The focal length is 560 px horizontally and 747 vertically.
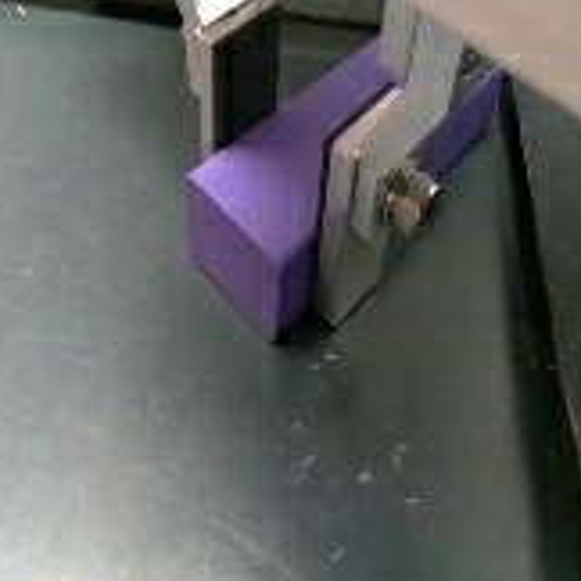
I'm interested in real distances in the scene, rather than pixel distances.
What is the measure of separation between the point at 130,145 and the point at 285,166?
6.1 centimetres

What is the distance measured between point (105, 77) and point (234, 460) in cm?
12.2

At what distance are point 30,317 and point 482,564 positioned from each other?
11.2 cm

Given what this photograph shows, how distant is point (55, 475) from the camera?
0.373 feet

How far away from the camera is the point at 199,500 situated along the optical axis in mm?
114

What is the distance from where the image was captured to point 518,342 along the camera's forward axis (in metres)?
0.143

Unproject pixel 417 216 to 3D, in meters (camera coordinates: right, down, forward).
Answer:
(0.024, -0.010, 0.111)

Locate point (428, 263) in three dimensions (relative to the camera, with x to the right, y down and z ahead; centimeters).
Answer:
(3.7, -0.5, 15.6)

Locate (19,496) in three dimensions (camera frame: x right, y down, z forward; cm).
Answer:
(-5.6, 3.2, 11.1)

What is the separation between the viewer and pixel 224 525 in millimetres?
111

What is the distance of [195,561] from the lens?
107 millimetres

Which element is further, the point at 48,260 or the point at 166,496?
the point at 48,260

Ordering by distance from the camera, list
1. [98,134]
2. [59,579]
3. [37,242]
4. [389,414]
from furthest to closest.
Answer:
[98,134] > [37,242] > [389,414] > [59,579]

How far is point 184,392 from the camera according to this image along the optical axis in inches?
5.02

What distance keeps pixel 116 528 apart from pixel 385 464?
5.8 centimetres

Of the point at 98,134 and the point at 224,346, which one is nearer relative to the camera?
the point at 224,346

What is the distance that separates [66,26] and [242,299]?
12.6cm

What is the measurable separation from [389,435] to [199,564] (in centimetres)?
4.7

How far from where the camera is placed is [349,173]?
0.112 metres

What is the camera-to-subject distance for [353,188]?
115 millimetres

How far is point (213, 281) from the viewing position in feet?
0.480

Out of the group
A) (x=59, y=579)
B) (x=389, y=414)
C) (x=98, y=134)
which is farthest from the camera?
(x=98, y=134)

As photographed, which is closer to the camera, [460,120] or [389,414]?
[389,414]
